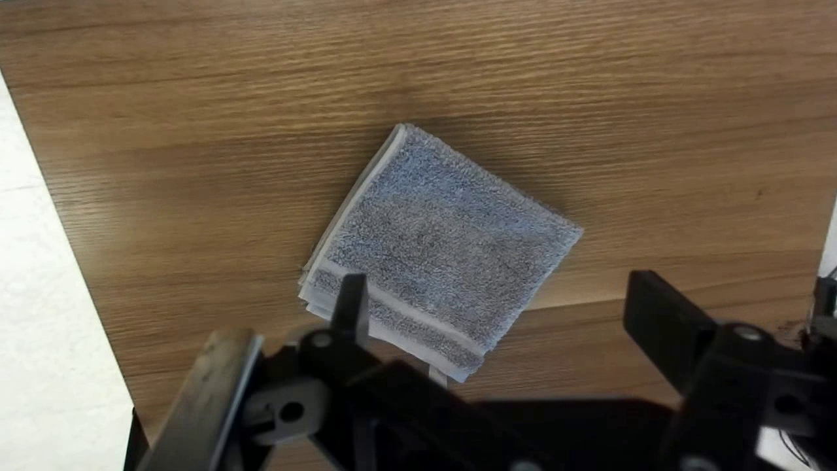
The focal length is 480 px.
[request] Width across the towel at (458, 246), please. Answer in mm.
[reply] Somewhere near 173 millimeters.
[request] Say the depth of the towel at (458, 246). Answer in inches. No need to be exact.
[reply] 15 inches from the camera.
